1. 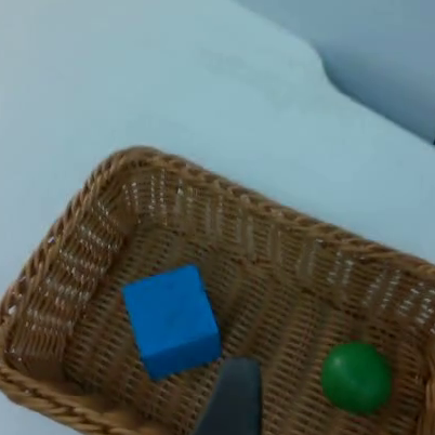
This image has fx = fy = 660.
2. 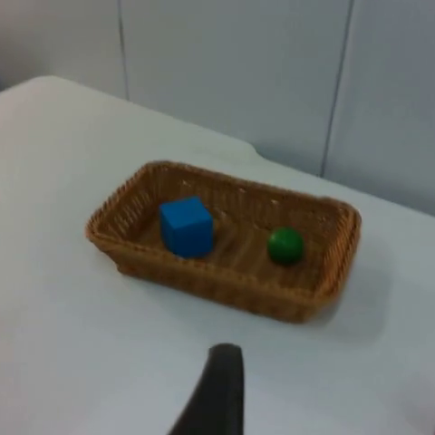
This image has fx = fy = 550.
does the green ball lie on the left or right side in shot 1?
Right
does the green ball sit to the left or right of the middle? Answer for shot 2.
Right
